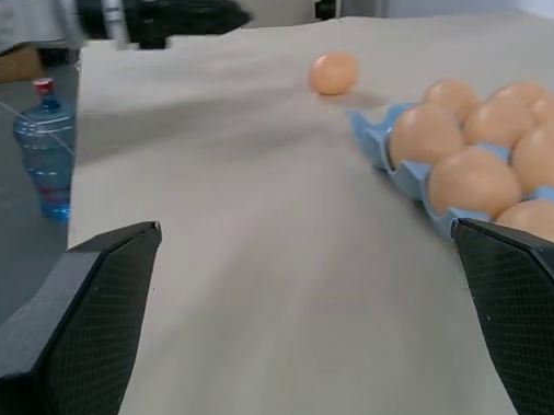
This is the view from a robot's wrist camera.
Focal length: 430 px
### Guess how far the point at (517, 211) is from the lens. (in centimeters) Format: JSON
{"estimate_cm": 17.3}

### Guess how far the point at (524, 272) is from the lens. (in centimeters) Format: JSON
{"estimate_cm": 7.3}

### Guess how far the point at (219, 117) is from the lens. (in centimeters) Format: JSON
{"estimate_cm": 37.8}

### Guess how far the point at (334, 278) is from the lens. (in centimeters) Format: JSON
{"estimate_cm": 20.8}

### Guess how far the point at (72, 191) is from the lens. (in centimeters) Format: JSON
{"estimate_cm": 27.9}

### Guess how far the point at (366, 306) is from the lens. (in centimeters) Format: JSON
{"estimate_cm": 19.2}

